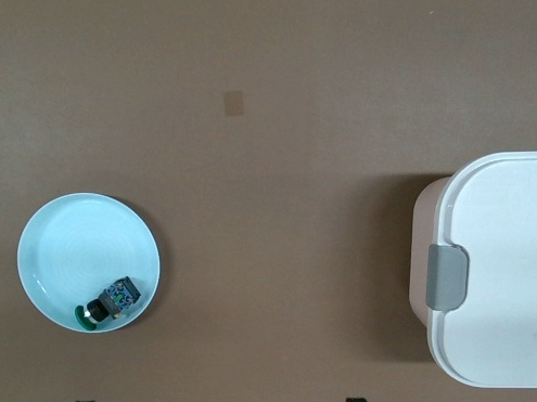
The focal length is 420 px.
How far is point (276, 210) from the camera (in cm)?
55.0
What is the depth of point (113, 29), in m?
0.516
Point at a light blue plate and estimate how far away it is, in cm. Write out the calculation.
Pixel: (85, 241)
Endpoints: (17, 262), (158, 262)
Size in pixels = 158 - 17 = 141 px
Actual size ≈ 18.4 cm
Distance = focal length * actual size / size in pixels = 420 * 18.4 / 141 = 54.8 cm
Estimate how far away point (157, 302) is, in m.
0.571
